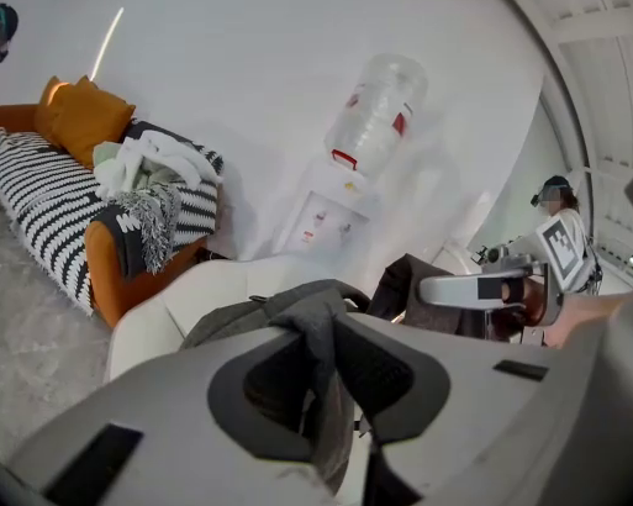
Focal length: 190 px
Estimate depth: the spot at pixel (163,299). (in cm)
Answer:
Roughly 39.5 centimeters from the viewpoint.
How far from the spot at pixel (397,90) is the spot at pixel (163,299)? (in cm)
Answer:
Straight line: 94.1 centimeters.
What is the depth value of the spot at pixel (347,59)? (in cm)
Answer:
The spot at pixel (347,59) sits about 56.4 centimeters away.
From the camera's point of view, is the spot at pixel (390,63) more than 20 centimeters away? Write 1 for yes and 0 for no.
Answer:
1
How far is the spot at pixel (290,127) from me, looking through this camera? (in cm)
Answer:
Around 71.2 centimeters.
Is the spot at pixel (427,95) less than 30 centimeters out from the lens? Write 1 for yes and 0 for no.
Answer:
0
